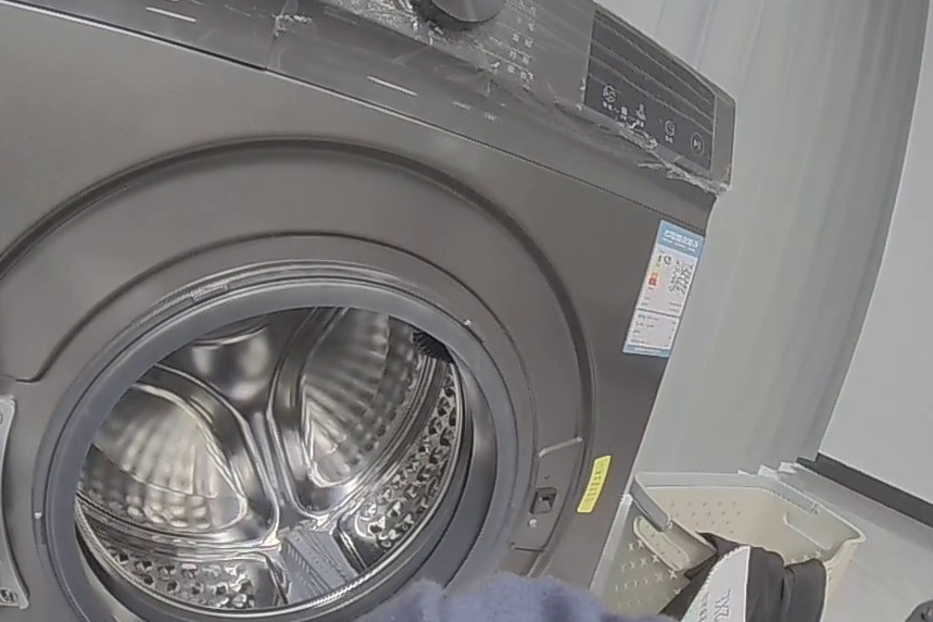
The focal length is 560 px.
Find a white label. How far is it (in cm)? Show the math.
Location: (675, 256)
Edge pixels: (645, 355), (683, 229)
Apparent size = √((683 − 645)² + (355 − 229)²) = 132 px
Actual size ≈ 11.2 cm
Distance = focal length × actual size / apparent size = 560 × 11.2 / 132 = 47.5 cm
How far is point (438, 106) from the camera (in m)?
0.31
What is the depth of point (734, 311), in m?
1.60
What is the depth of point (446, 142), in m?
0.32
